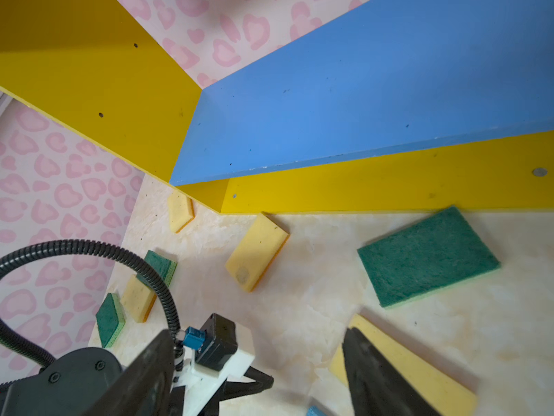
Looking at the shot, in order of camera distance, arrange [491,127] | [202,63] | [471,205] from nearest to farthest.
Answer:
[491,127] < [471,205] < [202,63]

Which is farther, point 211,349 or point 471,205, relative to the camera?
point 471,205

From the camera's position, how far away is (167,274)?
510 millimetres

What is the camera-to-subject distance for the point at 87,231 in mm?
709

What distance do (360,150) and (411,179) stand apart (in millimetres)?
139

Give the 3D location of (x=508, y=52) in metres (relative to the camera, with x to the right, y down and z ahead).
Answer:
(0.167, -0.106, 0.185)

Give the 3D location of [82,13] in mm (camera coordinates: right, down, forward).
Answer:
(-264, -247, 294)

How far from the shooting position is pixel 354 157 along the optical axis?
22.8cm

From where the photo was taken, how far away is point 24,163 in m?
0.599

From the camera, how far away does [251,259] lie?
15.37 inches

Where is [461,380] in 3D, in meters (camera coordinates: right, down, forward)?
(0.174, 0.153, 0.236)

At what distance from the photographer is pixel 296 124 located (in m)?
0.275

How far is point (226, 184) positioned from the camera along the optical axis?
1.676ft

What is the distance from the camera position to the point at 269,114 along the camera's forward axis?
1.020ft

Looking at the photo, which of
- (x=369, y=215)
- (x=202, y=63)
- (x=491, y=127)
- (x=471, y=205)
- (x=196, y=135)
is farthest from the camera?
(x=202, y=63)

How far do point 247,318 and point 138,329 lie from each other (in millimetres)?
320

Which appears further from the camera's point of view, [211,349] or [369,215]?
[369,215]

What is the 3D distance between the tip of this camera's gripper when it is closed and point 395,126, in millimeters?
197

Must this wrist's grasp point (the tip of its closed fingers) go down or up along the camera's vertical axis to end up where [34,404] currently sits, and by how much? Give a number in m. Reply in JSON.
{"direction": "down", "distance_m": 0.067}

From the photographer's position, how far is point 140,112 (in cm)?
35.7

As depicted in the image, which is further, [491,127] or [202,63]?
[202,63]

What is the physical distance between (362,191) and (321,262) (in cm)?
11.2

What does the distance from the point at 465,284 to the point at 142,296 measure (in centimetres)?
58.0

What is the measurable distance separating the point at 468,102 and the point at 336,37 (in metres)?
0.177

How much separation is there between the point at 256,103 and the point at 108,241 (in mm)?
741

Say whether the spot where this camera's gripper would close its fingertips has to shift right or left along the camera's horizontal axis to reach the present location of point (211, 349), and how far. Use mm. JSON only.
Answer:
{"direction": "left", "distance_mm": 45}

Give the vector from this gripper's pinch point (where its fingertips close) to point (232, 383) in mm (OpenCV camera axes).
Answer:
(-48, 154, 191)
